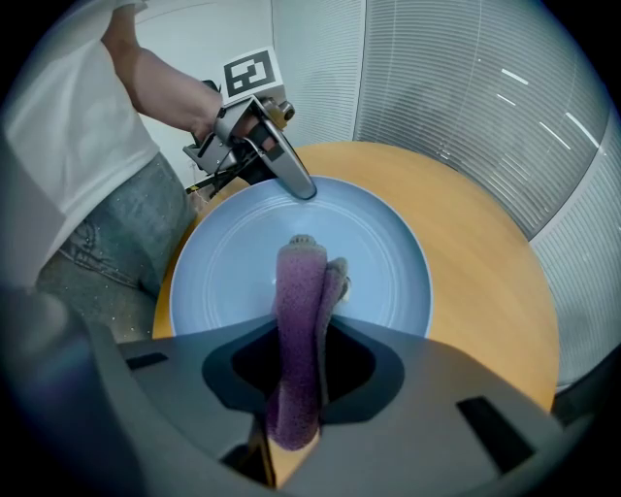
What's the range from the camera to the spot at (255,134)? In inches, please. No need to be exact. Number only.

5

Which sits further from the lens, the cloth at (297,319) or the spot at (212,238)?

spot at (212,238)

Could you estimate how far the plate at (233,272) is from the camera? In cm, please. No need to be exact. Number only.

15

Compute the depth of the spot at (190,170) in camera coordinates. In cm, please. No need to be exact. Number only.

140

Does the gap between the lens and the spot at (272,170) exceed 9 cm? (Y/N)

Y.

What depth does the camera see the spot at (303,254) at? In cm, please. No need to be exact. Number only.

9

